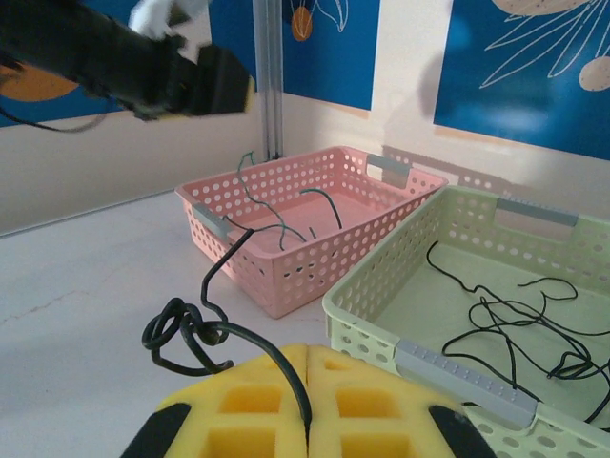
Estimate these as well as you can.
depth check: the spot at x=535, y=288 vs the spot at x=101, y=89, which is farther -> The spot at x=535, y=288.
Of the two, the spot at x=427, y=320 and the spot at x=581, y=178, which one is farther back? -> The spot at x=581, y=178.
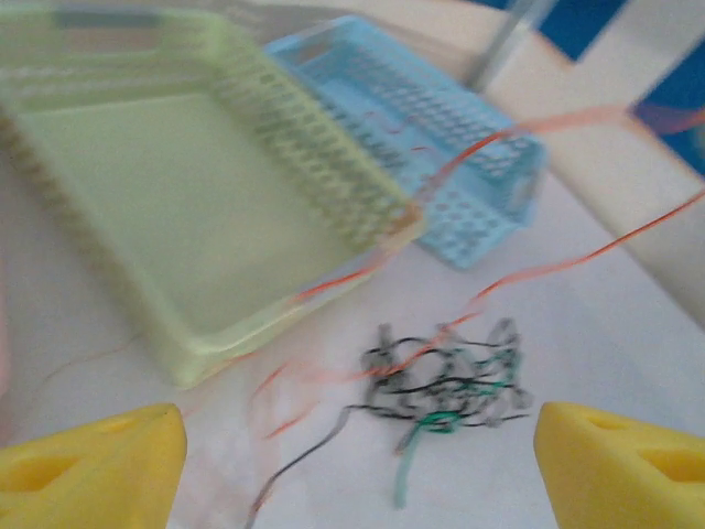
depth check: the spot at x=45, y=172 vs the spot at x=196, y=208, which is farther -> The spot at x=196, y=208.
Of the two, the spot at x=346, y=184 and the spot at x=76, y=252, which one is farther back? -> The spot at x=346, y=184.
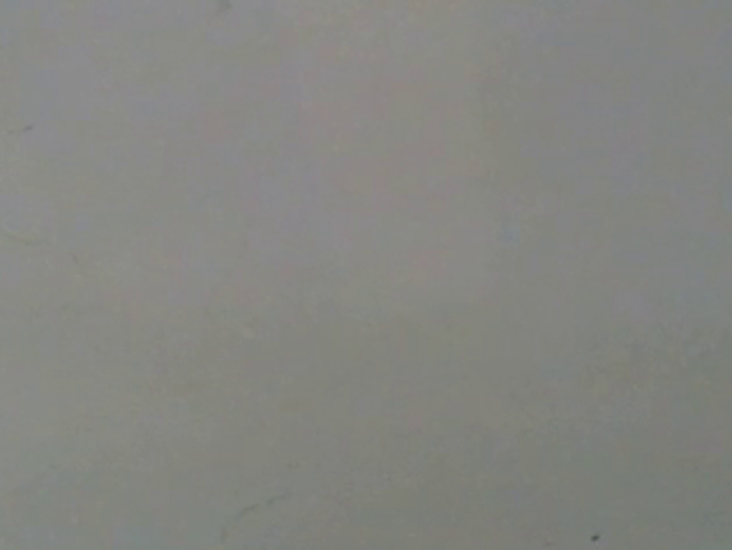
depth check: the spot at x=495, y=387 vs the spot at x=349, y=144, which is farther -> The spot at x=349, y=144.
